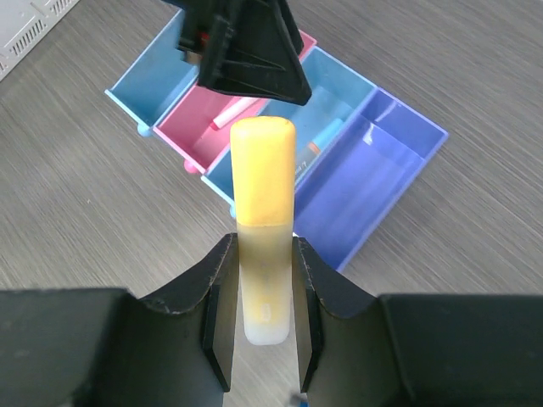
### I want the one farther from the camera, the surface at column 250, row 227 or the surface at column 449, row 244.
surface at column 449, row 244

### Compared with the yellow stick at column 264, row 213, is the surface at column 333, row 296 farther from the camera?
No

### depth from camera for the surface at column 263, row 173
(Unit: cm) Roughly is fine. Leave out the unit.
12

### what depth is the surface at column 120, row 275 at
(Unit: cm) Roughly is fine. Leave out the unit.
39

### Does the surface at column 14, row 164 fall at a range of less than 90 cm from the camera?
Yes

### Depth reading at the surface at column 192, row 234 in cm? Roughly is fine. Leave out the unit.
38

